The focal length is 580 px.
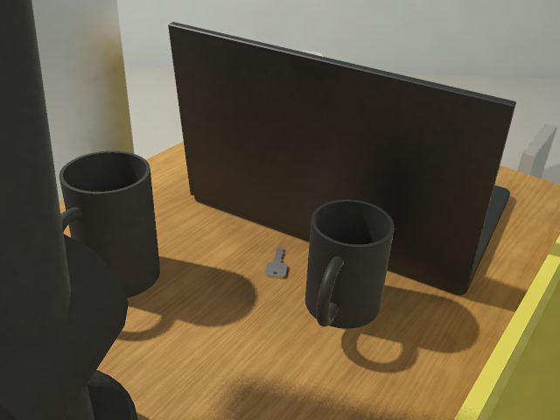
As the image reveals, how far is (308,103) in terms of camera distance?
1.678 ft

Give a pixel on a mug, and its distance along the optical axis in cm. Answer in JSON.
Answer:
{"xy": [348, 262], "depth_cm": 46.7}

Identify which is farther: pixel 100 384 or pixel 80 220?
pixel 80 220

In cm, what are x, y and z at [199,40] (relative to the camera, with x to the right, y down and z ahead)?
(-7.3, -15.4, 53.6)

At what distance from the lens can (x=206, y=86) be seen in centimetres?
56.2

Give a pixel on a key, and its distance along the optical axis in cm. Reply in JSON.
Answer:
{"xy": [276, 266], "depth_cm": 57.1}

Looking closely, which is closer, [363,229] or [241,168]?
[363,229]

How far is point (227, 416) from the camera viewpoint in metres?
0.429

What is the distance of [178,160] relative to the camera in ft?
2.448

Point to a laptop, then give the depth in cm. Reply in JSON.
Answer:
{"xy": [342, 144], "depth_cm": 51.7}

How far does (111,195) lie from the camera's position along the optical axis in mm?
472

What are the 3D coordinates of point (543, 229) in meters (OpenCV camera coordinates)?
(0.298, 0.022, 0.644)

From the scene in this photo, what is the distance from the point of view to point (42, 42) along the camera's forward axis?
131.1 centimetres

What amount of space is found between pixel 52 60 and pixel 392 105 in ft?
3.586

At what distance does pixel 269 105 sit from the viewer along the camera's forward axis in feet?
1.755

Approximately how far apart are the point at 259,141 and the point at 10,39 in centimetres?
35.3

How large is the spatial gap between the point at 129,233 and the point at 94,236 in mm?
28

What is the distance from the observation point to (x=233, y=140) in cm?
58.3

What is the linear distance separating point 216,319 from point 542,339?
0.284 metres
